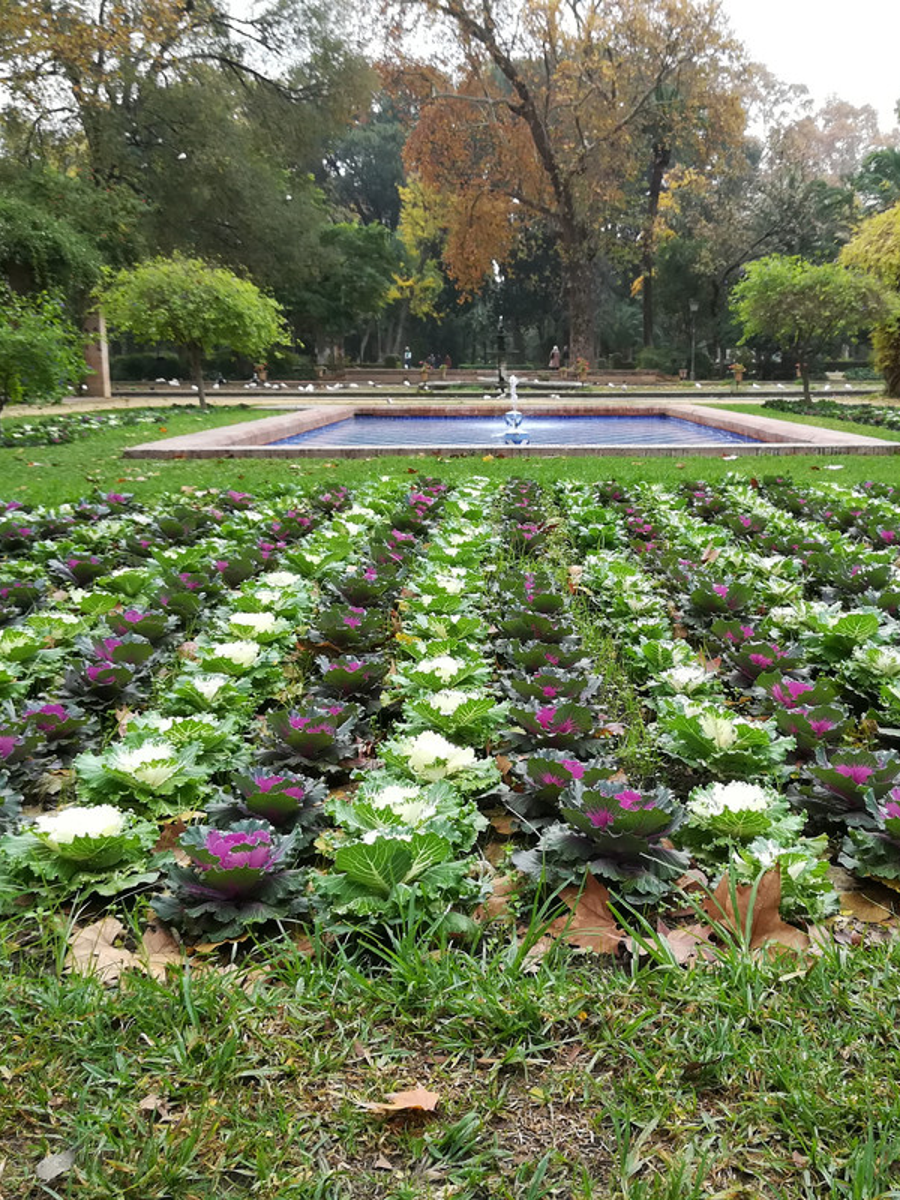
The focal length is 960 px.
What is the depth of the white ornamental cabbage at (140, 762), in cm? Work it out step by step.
Opposite edges: (117, 746), (173, 776)
True size ~ 13.8 cm
Size in the image = sqrt((173 - 117)**2 + (776 - 746)**2) = 64 px
Distance = focal length * true size / size in the image = 960 * 13.8 / 64 = 207.0 cm
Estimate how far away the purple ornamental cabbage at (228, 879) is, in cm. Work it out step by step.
Opposite edges: (151, 902), (306, 902)
True size ~ 27.2 cm
Size in the image = 306 - 151 = 155 px
Distance = focal length * true size / size in the image = 960 * 27.2 / 155 = 168.5 cm
